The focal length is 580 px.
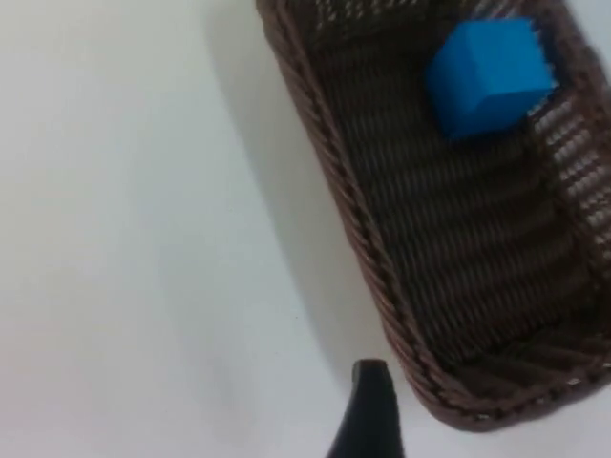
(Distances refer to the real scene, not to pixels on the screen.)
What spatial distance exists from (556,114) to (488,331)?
0.157m

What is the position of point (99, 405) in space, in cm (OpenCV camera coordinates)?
(-11.8, 9.4, 33.2)

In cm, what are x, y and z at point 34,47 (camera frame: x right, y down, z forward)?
(-18.8, -13.2, 40.6)

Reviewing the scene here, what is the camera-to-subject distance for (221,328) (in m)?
0.359

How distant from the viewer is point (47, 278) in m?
0.353

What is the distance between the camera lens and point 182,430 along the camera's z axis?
33.5cm

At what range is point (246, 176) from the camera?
39.9cm

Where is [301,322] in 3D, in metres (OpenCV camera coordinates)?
(-0.005, 0.053, 0.369)

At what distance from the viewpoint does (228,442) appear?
337mm

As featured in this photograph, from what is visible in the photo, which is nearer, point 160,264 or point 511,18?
point 160,264

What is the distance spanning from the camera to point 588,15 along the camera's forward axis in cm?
51.1

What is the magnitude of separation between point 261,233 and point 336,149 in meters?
0.085

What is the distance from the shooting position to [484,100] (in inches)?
14.80

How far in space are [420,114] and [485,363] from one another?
0.184 meters

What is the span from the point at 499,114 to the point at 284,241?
0.170 m

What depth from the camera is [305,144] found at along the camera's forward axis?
41.7 cm

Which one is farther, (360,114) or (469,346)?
(360,114)

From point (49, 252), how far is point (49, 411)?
0.094 meters

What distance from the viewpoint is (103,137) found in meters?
0.391

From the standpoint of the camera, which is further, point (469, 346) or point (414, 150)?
point (414, 150)

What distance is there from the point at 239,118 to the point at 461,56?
155mm
